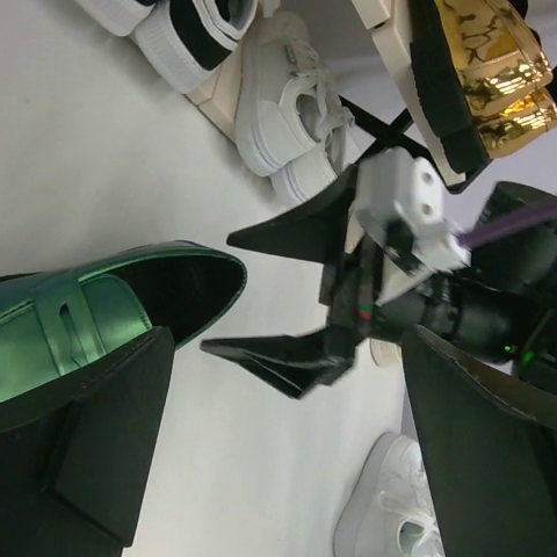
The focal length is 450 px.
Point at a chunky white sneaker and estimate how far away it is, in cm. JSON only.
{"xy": [283, 115], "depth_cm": 48.5}
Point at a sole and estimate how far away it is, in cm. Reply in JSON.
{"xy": [361, 499], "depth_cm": 69.5}
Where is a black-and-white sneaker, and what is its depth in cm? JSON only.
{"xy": [186, 37], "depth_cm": 38.4}
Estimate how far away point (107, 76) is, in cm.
41.6
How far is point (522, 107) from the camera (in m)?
0.42
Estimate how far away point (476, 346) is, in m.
0.29
